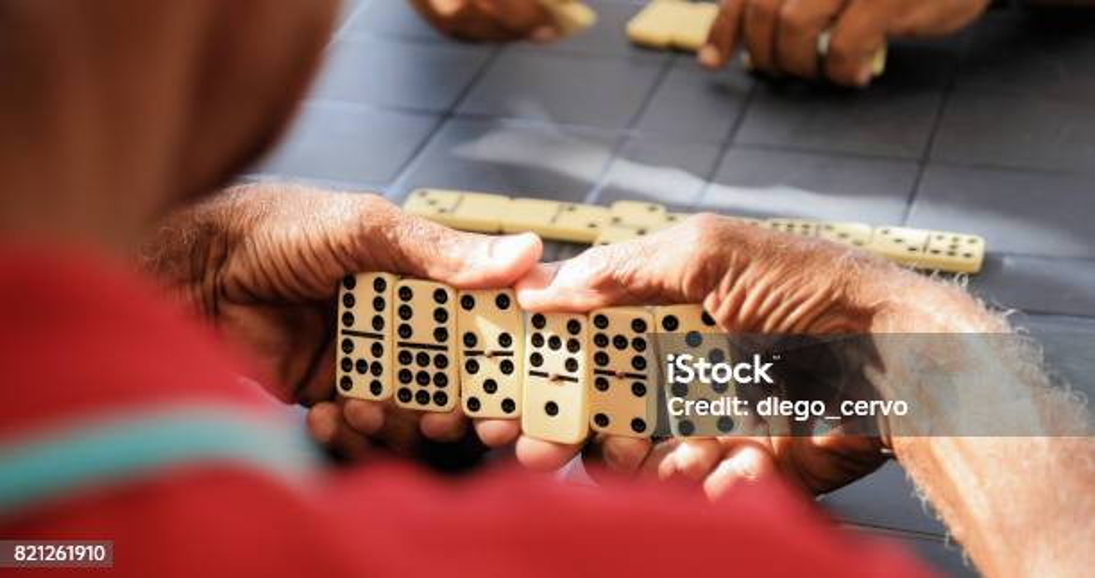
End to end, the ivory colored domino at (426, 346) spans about 48 mm.
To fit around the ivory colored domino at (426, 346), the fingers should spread 22 mm.
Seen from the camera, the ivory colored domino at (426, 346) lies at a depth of 974 mm.
